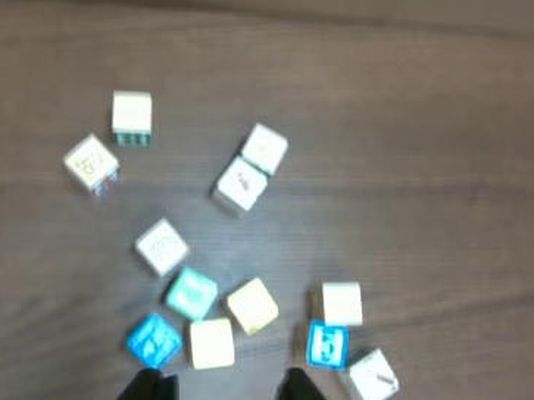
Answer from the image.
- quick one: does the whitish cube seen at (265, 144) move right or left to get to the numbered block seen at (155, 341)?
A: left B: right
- A: left
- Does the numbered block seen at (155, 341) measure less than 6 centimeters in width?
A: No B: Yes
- B: Yes
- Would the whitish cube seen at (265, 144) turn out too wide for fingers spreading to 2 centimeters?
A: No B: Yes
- B: Yes
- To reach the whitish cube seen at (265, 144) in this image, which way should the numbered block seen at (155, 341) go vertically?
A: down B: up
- B: up
